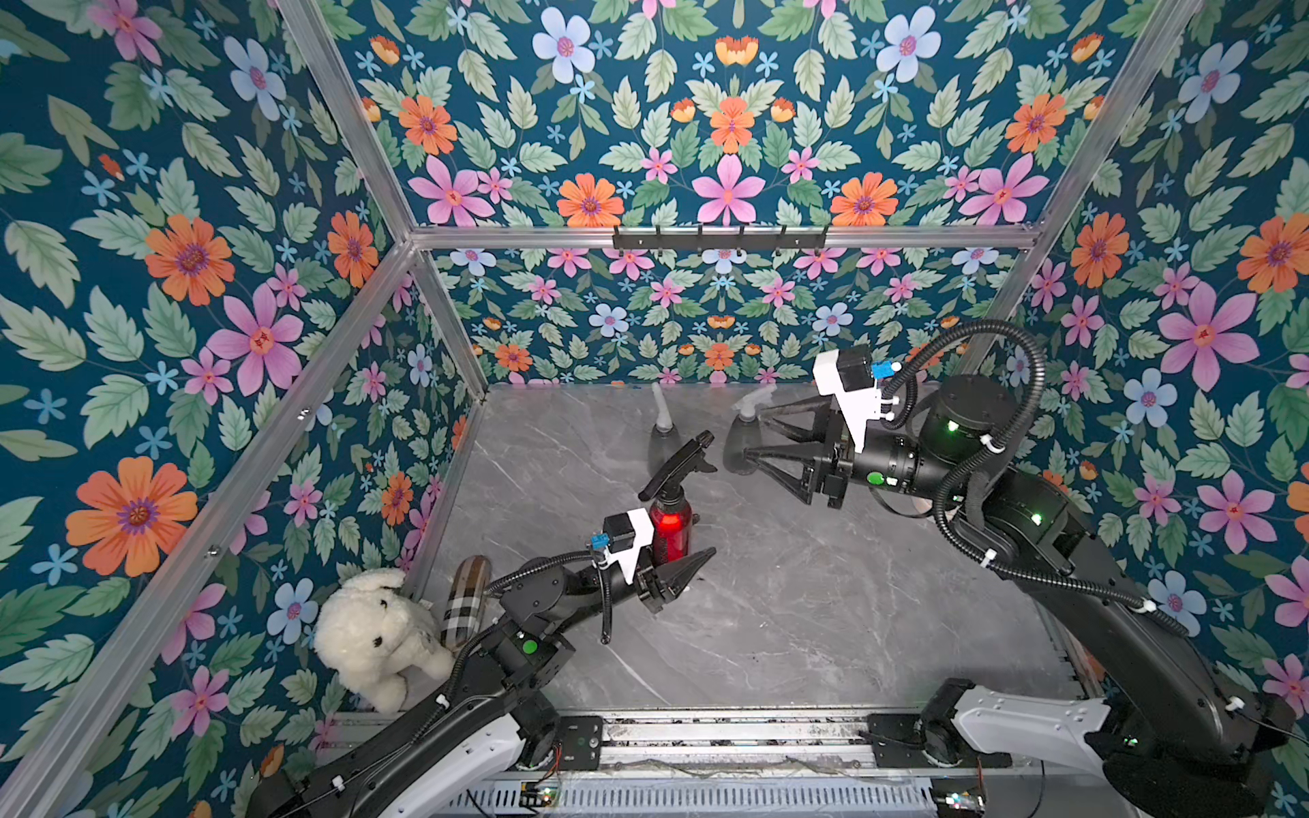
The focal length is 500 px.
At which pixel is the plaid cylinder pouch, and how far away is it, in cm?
(463, 611), 84.8 cm
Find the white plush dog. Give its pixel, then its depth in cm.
(371, 635), 68.0 cm
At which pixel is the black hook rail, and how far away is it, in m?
(658, 242), 0.934 m
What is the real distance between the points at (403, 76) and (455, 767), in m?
0.958
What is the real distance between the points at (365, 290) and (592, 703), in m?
0.775
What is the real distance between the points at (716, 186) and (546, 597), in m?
0.746
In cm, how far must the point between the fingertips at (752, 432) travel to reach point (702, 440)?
5.7
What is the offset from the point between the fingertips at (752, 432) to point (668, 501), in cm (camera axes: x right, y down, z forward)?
-8.6, 7.0, -1.0
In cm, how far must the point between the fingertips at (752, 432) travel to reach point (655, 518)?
13.8
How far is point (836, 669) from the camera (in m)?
0.824
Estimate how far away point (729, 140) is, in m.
0.832
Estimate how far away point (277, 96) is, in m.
0.677
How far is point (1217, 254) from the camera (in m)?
0.650
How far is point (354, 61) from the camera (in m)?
0.745
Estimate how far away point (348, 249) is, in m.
0.818
